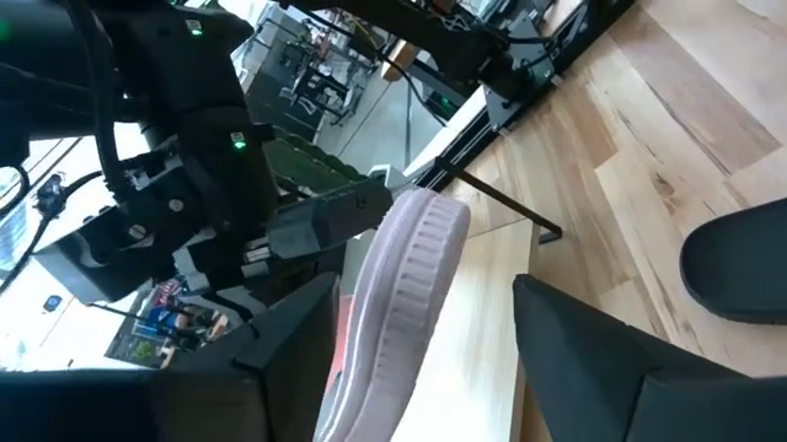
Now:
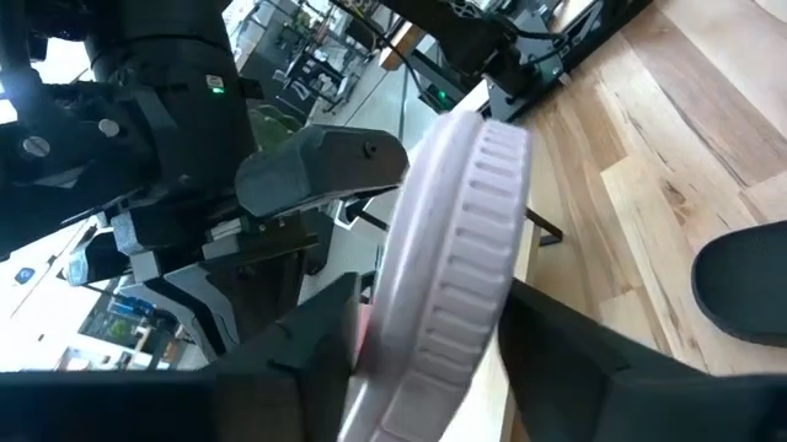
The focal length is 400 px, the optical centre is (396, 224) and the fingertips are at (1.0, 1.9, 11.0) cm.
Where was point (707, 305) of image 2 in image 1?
[695, 288]
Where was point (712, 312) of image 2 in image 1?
[700, 295]
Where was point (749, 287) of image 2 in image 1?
[733, 270]
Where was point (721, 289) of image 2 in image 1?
[708, 273]
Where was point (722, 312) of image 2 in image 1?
[709, 294]
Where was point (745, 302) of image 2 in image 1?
[731, 284]
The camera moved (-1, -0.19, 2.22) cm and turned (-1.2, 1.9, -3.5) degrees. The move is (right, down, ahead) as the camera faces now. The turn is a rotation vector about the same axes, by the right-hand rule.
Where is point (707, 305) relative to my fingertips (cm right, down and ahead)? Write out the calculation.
Same point in image 1: (695, 288)
Lens distortion: small
With the camera's turn undone = (695, 288) rotated by (1.2, -1.9, 3.5) degrees = (670, 295)
Disparity in x = 670 - 707 = -37 px
Pixels from centre = 670 - 396 = 274 px
Depth = (focal length * move right - pixels from centre * move ahead) / disparity = (400 * (-1) - 274 * 2.22) / (-37) = (-400 - 608.28) / (-37) = -1008.28 / (-37) = 27.3 cm
Right of the camera: about 21.6 cm
Down from the camera: about 5.6 cm
From the fingertips = (right, down, depth) - fingertips = (21.6, 5.6, 27.3) - (1.0, 1.9, 11.0) = (20.6, 3.7, 16.3) cm
Would the fingertips close on that exact spot? no
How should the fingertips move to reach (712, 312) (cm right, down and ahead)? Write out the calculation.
Same point in image 1: (700, 295)
Lens distortion: small
With the camera's turn undone = (700, 295) rotated by (1.2, -1.9, 3.5) degrees = (674, 302)
Disparity in x = 674 - 712 = -38 px
Pixels from centre = 674 - 396 = 278 px
Depth = (focal length * move right - pixels from centre * move ahead) / disparity = (400 * (-1) - 278 * 2.22) / (-38) = (-400 - 617.16) / (-38) = -1017.16 / (-38) = 26.8 cm
Right of the camera: about 21.5 cm
Down from the camera: about 6.0 cm
From the fingertips = (right, down, depth) - fingertips = (21.5, 6.0, 26.8) - (1.0, 1.9, 11.0) = (20.5, 4.1, 15.8) cm
Would the fingertips close on that exact spot? no
